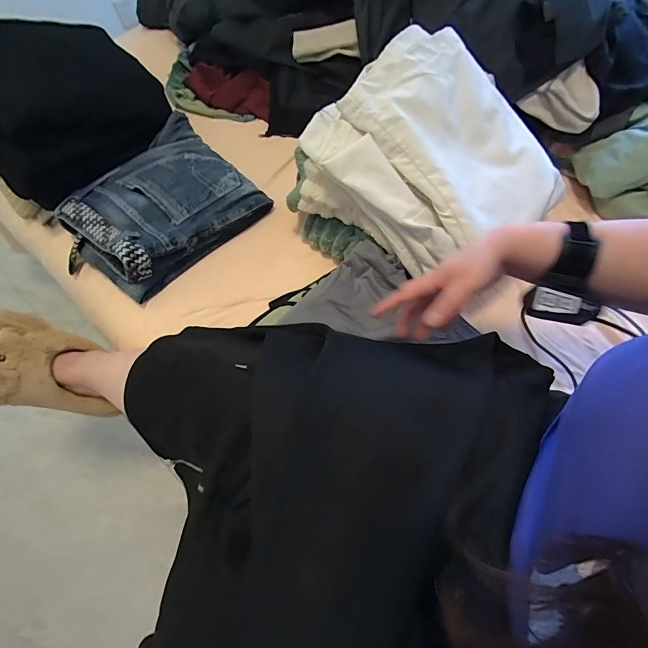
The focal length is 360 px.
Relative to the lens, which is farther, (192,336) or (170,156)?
(170,156)

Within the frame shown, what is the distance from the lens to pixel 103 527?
904 mm

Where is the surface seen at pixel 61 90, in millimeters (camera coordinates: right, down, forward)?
(-459, -408, 627)

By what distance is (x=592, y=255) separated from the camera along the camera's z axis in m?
0.35

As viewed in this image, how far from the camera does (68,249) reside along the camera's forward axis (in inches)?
26.36

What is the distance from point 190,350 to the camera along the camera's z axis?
1.645 feet

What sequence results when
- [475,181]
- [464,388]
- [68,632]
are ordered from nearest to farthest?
1. [464,388]
2. [475,181]
3. [68,632]

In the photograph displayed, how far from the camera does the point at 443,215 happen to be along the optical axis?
490 mm

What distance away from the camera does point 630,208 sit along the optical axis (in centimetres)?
66.1

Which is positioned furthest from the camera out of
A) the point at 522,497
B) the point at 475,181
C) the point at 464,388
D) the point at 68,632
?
the point at 68,632

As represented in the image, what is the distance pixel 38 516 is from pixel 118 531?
9.03 inches

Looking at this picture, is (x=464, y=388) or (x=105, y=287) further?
(x=105, y=287)

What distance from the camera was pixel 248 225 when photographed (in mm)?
698

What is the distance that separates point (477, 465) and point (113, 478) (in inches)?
38.16

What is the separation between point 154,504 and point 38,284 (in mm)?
909

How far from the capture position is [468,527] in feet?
0.96

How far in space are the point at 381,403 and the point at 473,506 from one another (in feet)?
0.39

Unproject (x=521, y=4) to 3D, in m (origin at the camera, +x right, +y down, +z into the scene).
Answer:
(0.322, -0.522, 0.584)

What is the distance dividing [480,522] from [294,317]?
338 millimetres

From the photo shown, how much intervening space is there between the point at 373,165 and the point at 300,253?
0.759ft

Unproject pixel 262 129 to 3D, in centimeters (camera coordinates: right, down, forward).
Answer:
(-13.8, -44.0, 81.0)

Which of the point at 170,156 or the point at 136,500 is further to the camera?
the point at 136,500

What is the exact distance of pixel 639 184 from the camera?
62.5cm
